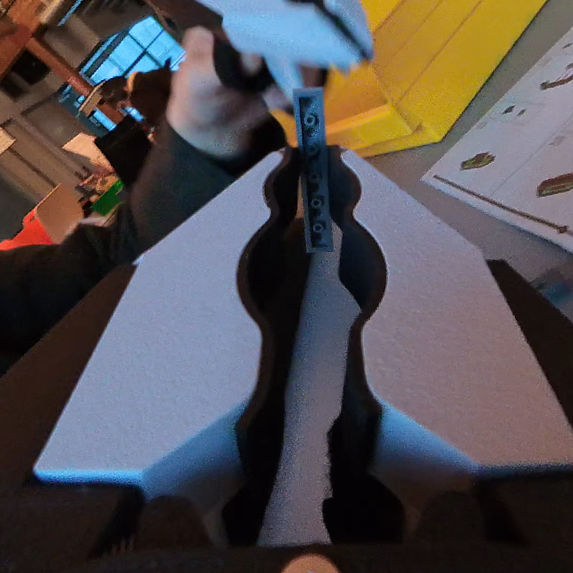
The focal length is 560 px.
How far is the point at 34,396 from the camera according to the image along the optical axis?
0.078 metres

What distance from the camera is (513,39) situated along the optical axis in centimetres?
43.4

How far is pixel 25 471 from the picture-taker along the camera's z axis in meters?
0.070

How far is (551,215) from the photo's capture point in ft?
0.847

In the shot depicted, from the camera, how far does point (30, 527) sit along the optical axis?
6.5cm

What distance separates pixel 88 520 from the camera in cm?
6.5

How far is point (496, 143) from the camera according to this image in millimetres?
350

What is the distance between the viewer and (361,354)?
80mm

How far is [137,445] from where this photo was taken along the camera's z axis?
2.83 inches
